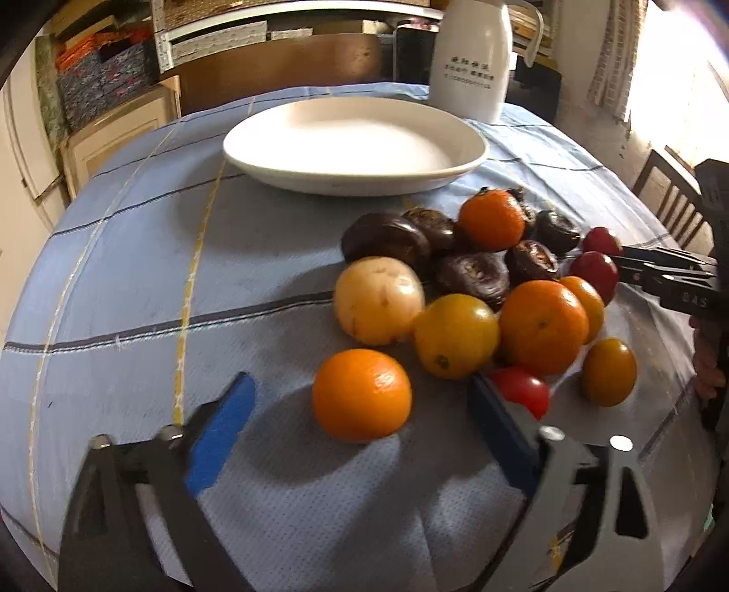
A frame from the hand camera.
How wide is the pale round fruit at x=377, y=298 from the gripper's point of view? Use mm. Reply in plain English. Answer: To fit around the pale round fruit at x=377, y=298, the fingers should spread 41 mm.
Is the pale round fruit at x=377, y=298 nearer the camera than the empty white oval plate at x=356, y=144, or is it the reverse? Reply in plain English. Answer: Between the empty white oval plate at x=356, y=144 and the pale round fruit at x=377, y=298, the nearer to the camera turns out to be the pale round fruit.
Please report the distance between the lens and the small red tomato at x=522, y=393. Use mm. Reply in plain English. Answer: From where the picture was taken, the small red tomato at x=522, y=393 is about 93 mm away.
